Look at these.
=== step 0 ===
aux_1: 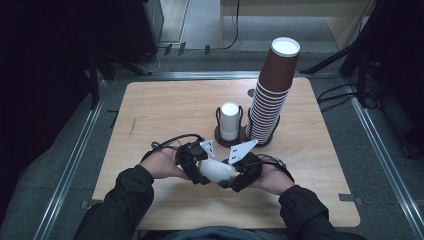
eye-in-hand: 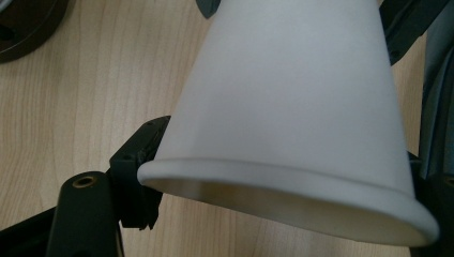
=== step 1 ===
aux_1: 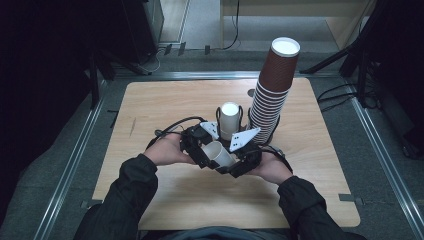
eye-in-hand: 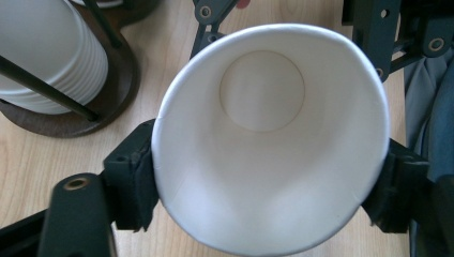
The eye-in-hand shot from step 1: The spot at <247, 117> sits 12.1 centimeters from the camera.
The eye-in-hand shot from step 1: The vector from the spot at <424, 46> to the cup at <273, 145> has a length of 7.4 centimeters.
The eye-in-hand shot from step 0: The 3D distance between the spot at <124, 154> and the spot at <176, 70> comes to 9.6 centimeters.
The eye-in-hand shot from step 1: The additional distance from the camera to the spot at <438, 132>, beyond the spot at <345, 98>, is 12.3 centimeters.
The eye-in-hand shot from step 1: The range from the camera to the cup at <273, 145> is 11.5 centimeters.
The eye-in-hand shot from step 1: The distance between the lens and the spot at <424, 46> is 9.4 centimeters.
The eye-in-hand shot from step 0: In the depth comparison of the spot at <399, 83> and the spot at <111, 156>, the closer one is the spot at <111, 156>.
